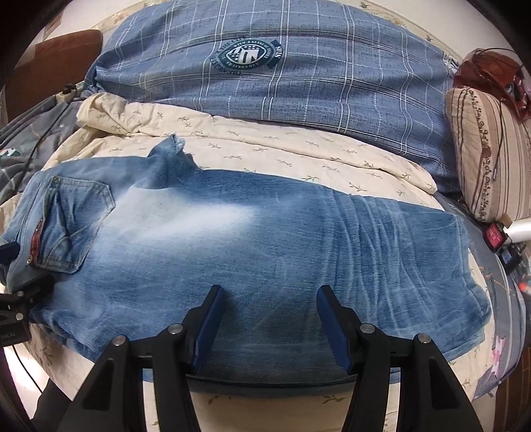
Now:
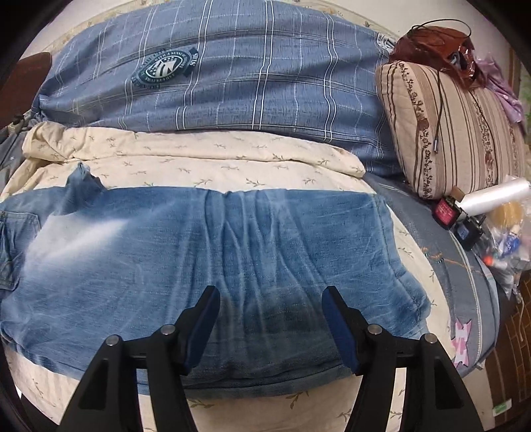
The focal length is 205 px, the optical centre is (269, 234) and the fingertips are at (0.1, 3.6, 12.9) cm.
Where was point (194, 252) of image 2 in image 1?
[337, 249]
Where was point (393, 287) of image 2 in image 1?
[466, 296]
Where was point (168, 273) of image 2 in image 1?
[313, 268]
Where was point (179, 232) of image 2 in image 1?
[322, 227]
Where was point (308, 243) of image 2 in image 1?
[416, 252]
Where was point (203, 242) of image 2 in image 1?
[344, 240]
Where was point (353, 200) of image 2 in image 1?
[445, 219]
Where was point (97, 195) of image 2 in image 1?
[191, 173]
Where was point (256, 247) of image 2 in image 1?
[384, 251]
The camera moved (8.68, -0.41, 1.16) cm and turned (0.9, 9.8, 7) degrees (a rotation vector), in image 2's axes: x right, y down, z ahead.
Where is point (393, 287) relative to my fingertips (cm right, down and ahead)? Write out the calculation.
In image 1: (466, 296)
Lens distortion: too large to triangulate
Depth by eye ≈ 16.9 cm
Right of the camera ≈ 12.2 cm
Down from the camera ≈ 5.2 cm
Offset = (right, down, depth) − fingertips = (12.2, 5.2, 16.9) − (0.1, 3.6, 12.9) = (12.1, 1.6, 4.0) cm
Would the fingertips close on that exact spot? no
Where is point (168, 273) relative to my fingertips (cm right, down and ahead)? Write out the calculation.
In image 1: (313, 268)
Lens distortion: too large to triangulate
Depth by eye ≈ 13.9 cm
Right of the camera ≈ -7.6 cm
Down from the camera ≈ 2.9 cm
Offset = (right, down, depth) − fingertips = (-7.6, 2.9, 13.9) − (0.1, 3.6, 12.9) = (-7.7, -0.7, 1.0) cm
Would the fingertips close on that exact spot? no
